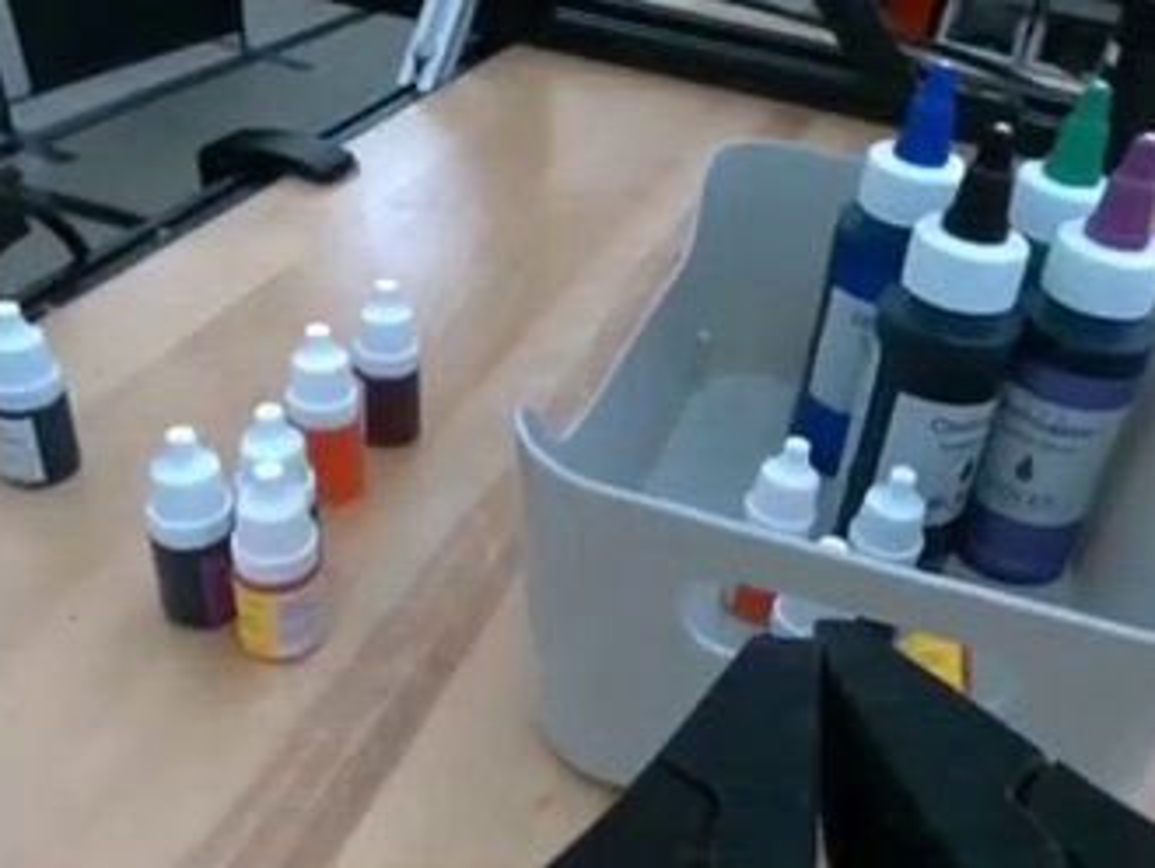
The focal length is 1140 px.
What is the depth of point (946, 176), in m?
0.294
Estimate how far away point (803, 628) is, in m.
0.198
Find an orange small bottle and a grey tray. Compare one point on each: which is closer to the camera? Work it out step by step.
Orange small bottle: pixel (320, 393), depth ≈ 28.7 cm
Grey tray: pixel (1104, 649), depth ≈ 17.9 cm
Comparison: 17.9 < 28.7
Closer: grey tray
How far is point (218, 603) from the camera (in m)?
0.259
